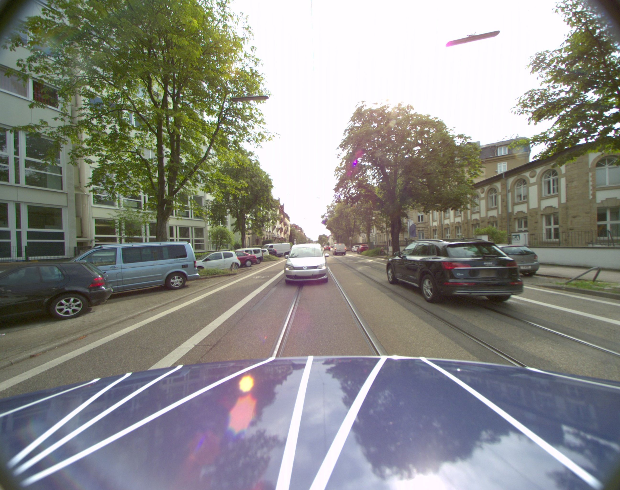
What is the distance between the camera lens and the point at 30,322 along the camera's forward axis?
4954mm

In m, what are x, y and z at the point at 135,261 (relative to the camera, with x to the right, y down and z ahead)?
(-6.40, 0.53, 7.91)

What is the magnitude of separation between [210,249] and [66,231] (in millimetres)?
19065

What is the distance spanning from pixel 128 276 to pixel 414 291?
10057 millimetres

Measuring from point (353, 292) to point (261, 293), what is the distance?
3.36m

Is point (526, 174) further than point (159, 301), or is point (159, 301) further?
point (526, 174)

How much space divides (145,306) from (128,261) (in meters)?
2.16

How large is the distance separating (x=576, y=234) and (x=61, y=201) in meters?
33.2

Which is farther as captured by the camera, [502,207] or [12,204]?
[502,207]

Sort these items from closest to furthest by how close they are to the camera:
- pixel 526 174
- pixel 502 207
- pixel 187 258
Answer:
pixel 187 258 < pixel 526 174 < pixel 502 207

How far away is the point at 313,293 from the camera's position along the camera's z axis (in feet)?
25.3

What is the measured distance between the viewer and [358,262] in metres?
20.6

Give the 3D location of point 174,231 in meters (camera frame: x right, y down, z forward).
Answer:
(-14.55, -1.64, 23.16)

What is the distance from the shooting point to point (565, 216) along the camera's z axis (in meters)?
16.3

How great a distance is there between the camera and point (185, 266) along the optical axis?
9.00 m

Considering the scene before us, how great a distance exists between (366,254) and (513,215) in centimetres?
1681

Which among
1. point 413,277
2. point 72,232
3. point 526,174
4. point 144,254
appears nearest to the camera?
point 413,277

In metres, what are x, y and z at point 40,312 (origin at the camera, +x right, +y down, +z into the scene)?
(-6.24, 1.49, 5.02)

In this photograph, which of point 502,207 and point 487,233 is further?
point 502,207

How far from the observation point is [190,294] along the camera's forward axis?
8360mm

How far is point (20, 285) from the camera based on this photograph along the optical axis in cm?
567

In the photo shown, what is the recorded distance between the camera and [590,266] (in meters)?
10.1

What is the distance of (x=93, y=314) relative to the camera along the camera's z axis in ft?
20.5
